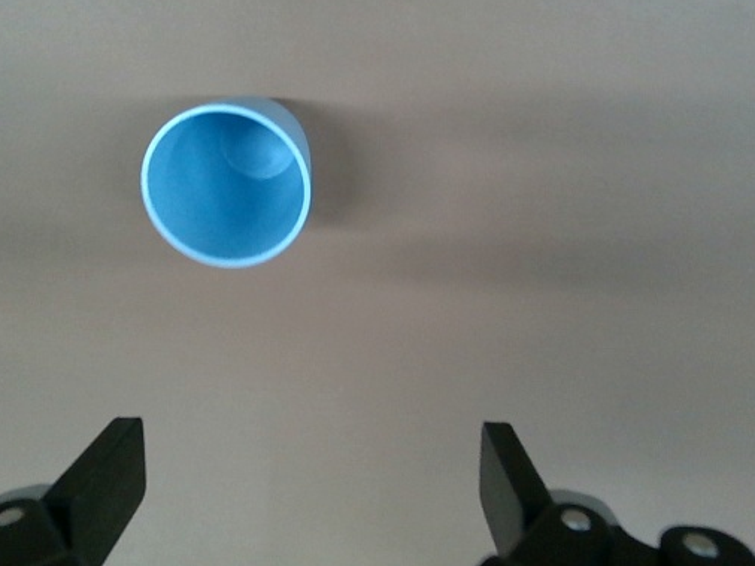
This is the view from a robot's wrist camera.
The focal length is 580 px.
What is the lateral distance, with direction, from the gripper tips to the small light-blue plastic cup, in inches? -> 2.7 in to the left
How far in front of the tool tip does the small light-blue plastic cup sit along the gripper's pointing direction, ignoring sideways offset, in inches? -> 8.2 in
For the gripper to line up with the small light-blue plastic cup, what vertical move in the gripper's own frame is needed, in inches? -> 2.8 in up
